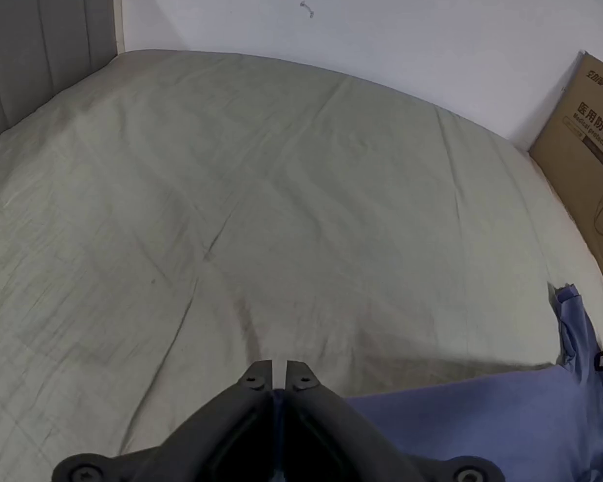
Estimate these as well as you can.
Compare point (431, 154) with point (77, 369): which one is closer to the camera?
Point (77, 369)
How far would I have to move to get from point (77, 369) to point (485, 272) in a straight line?
Approximately 44.5 centimetres
Depth reading at point (356, 249)?
Approximately 28.5 centimetres
What's the z-distance of point (162, 346) from the camera?
Approximately 18.1 centimetres
Is point (286, 334) more than 11 centimetres from where the picture was taken?
Yes
Which is the more distant of point (485, 272) and point (431, 51)?
Point (431, 51)
